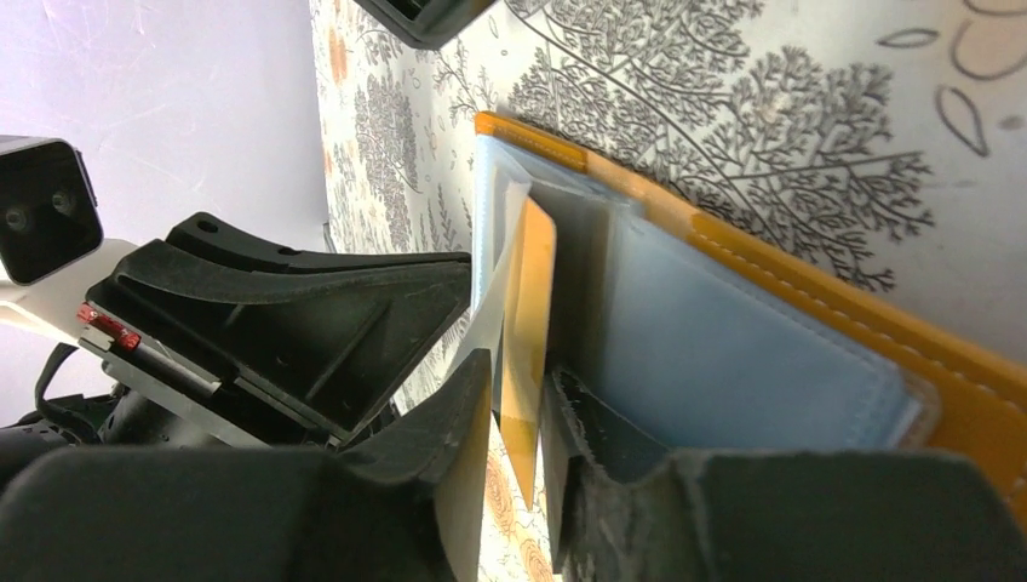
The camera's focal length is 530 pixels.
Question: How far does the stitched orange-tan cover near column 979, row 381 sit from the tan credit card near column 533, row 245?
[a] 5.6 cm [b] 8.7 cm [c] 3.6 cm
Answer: b

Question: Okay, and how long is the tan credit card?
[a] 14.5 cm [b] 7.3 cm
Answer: b

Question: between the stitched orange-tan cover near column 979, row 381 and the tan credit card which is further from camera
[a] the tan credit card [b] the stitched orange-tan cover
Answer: a

